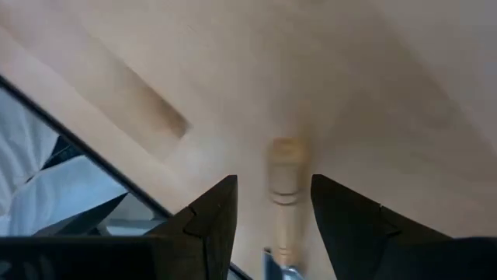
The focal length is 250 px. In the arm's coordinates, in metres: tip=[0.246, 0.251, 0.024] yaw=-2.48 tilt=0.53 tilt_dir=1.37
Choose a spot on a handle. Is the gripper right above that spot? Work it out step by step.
Handle: at (285, 187)
Where the gripper would land: (288, 154)
Error right in the picture ≈ 0.001 m
Error up in the picture ≈ -0.022 m
Picture right, in the arm's axes = (cos(yaw), sin(yaw)) = (cos(-2.48), sin(-2.48)) = (-0.789, -0.614)
Picture up, in the arm's axes = (-sin(yaw), cos(yaw)) = (0.614, -0.789)
Move = error right · picture right + error up · picture up = 0.001 · (-0.789, -0.614) + (-0.022) · (0.614, -0.789) = (-0.014, 0.017) m
New position = tip + move = (0.246, 0.251) + (-0.014, 0.017) = (0.232, 0.268) m
Length of the move = √((-0.014)² + 0.017²) = 0.022 m
Lined up (within 0.02 m)? 0.022 ≥ 0.02, so no
